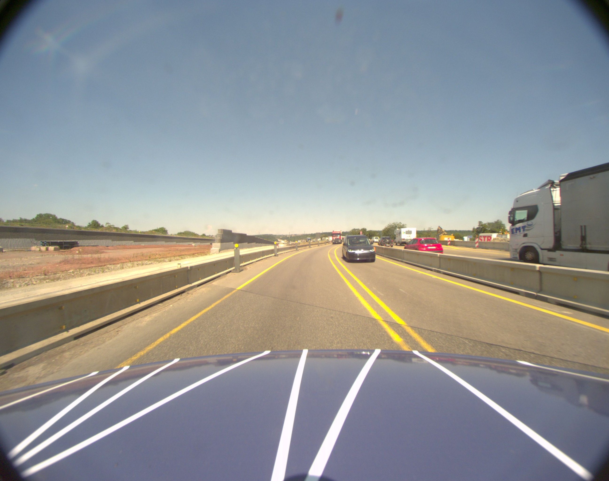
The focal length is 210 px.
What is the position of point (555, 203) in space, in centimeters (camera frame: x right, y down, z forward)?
(1082, -172, 925)

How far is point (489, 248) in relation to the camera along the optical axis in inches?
857

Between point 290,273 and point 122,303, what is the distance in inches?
287

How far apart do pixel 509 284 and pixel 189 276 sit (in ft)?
31.1

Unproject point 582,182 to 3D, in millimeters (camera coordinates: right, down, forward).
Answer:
(10529, -2310, 8142)

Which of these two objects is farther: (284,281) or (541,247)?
(541,247)

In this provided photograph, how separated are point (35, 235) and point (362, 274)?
7256 centimetres

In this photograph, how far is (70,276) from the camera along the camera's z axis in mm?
14484

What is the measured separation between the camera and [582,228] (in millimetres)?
8199

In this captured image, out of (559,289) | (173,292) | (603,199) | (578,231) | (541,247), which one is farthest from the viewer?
(541,247)

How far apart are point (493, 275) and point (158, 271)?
665 inches

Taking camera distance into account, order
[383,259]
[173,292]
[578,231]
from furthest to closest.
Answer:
[383,259] → [578,231] → [173,292]

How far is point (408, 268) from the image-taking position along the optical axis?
11.5m

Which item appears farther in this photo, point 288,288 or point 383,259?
point 383,259

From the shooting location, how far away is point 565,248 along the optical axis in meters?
8.91

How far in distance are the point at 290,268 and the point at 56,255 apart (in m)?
42.9

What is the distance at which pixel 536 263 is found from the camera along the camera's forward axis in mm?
10241

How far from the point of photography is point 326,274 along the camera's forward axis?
1037cm

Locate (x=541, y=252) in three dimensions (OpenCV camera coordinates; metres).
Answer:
(10.90, 0.43, 9.89)

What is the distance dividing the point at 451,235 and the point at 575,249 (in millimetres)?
45051

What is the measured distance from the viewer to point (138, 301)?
4988 mm

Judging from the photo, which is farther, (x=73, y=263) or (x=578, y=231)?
(x=73, y=263)

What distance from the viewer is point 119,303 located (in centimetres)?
448
